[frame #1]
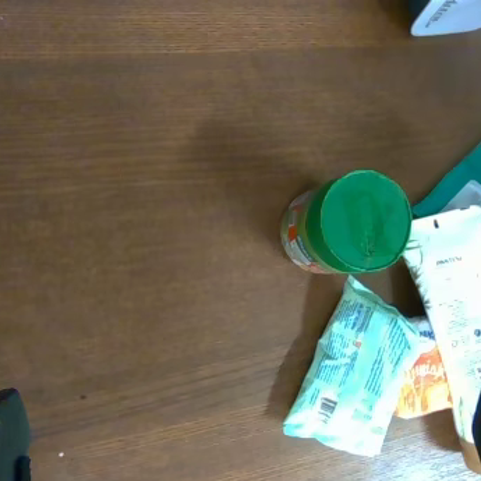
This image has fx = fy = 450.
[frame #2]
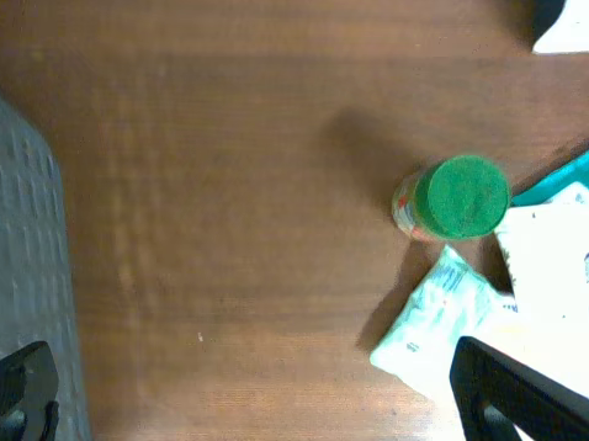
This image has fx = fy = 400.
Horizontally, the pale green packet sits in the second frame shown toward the right.
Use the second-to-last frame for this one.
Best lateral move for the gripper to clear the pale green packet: left.
